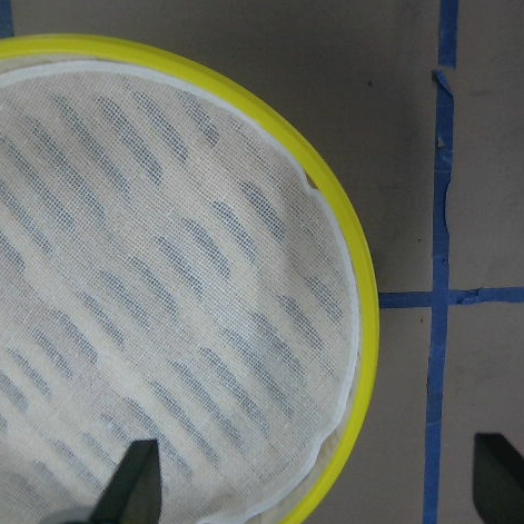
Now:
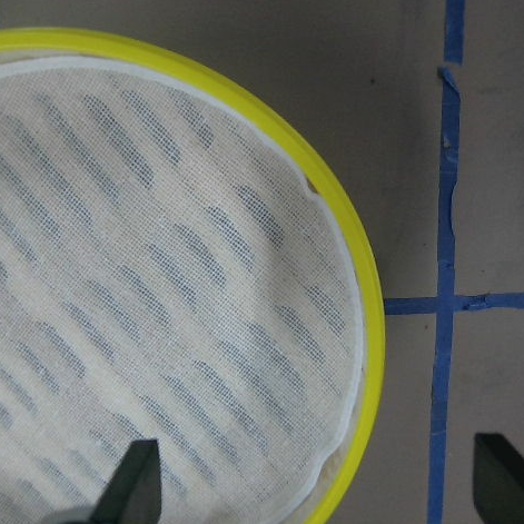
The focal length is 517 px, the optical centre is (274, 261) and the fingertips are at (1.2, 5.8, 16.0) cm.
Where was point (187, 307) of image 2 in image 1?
[193, 296]
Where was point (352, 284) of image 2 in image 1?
[348, 274]
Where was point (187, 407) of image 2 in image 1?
[193, 392]
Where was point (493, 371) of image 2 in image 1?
[486, 363]
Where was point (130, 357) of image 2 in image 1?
[140, 344]
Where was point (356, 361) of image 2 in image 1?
[352, 347]
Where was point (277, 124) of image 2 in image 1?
[279, 123]
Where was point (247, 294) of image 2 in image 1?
[250, 284]
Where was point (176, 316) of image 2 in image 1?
[183, 305]
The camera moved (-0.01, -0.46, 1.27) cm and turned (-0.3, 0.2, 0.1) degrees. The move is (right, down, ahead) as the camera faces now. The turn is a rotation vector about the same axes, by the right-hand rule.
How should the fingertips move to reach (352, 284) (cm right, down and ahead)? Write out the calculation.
Match in image 1: (348, 274)
Lens distortion: small
With the camera's turn undone = (348, 274) rotated by (0.3, -0.2, -0.1) degrees = (346, 271)
Parallax in y = 271 − 284 = -13 px
Pixels from centre = 271 − 261 = 10 px
Depth = (focal length × move down − pixels from centre × move ahead) ÷ parallax = (517 × (-0.46) − 10 × 1.27) ÷ (-13) = (-237.82 − 12.7) ÷ (-13) = -250.52 ÷ (-13) = 19.3 cm
Right of the camera = (x − centre x) × depth ÷ focal length = (352 − 274) × 19.3 ÷ 517 = 2.9 cm
Down from the camera = (y − centre y) × depth ÷ focal length = (284 − 261) × 19.3 ÷ 517 = 0.9 cm
Offset = (right, down, depth) − fingertips = (2.9, 0.9, 19.3) − (1.2, 5.8, 16.0) = (1.7, -4.9, 3.3) cm
Is that point where the fingertips would close? no
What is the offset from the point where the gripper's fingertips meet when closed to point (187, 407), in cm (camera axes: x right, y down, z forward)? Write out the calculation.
Match in image 1: (193, 392)
Lens distortion: small
With the camera's turn undone = (193, 392) rotated by (0.3, -0.2, -0.1) degrees = (191, 389)
Parallax in y = 389 − 407 = -18 px
Pixels from centre = 389 − 261 = 128 px
Depth = (focal length × move down − pixels from centre × move ahead) ÷ parallax = (517 × (-0.46) − 128 × 1.27) ÷ (-18) = (-237.82 − 162.56) ÷ (-18) = -400.38 ÷ (-18) = 22.2 cm
Right of the camera = (x − centre x) × depth ÷ focal length = (187 − 274) × 22.2 ÷ 517 = -3.7 cm
Down from the camera = (y − centre y) × depth ÷ focal length = (407 − 261) × 22.2 ÷ 517 = 6.3 cm
Offset = (right, down, depth) − fingertips = (-3.7, 6.3, 22.2) − (1.2, 5.8, 16.0) = (-4.9, 0.5, 6.2) cm
Is that point where the fingertips would close? no
